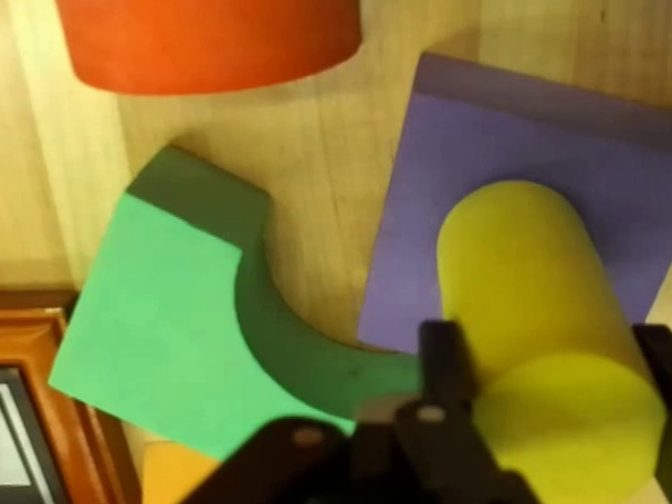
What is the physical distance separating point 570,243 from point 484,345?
40 mm

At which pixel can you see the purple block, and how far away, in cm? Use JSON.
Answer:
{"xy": [418, 202], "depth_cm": 20.6}

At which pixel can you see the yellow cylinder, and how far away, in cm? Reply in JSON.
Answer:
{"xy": [529, 273], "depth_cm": 16.0}

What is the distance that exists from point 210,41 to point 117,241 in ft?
0.210

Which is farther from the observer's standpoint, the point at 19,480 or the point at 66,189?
the point at 19,480

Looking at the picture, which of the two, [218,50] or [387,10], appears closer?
[218,50]

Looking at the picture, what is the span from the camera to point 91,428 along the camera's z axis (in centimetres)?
29.9

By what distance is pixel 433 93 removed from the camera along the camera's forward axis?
7.77 inches

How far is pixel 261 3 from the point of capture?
0.194m

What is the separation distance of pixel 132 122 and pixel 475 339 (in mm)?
145

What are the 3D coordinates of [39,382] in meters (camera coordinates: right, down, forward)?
(-0.100, 0.045, 0.283)

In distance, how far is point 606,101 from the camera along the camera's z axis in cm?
21.9

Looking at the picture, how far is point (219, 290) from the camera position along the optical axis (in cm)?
22.9

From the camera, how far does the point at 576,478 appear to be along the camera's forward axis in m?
0.142

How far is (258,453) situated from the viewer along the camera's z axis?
11.3 cm

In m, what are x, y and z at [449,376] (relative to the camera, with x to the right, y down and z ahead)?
(0.020, 0.022, 0.138)

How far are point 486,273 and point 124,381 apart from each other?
0.133 m

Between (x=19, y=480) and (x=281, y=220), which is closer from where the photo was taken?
(x=281, y=220)

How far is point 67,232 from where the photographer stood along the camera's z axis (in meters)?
0.275
